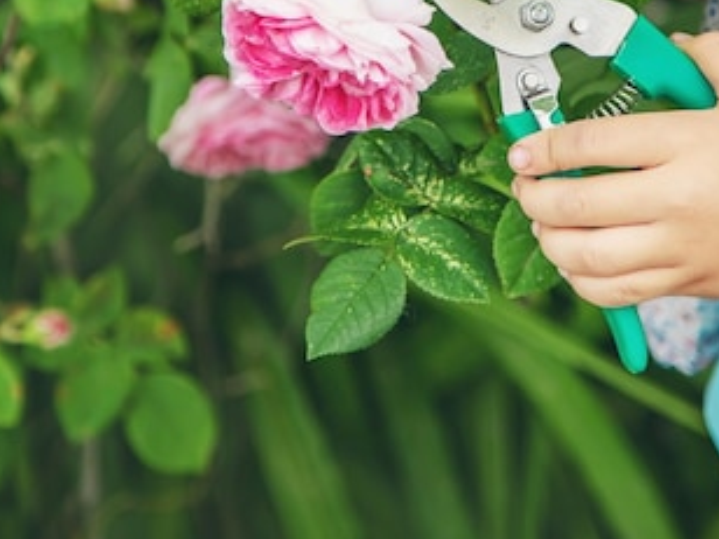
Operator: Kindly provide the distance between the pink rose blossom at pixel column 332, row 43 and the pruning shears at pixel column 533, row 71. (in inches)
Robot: The vector from the pink rose blossom at pixel column 332, row 43 to the pruning shears at pixel column 533, row 71 has a length of 4.1 inches.
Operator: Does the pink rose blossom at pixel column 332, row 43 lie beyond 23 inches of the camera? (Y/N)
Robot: Y
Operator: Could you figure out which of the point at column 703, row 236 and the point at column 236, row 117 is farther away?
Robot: Of the two, the point at column 703, row 236 and the point at column 236, row 117, the farther is the point at column 236, row 117.
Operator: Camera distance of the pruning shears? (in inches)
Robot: The depth of the pruning shears is 36.5 inches.
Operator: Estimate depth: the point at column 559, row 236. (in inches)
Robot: The point at column 559, row 236 sits 36.5 inches from the camera.
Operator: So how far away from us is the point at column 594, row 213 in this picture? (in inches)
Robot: The depth of the point at column 594, row 213 is 36.1 inches.
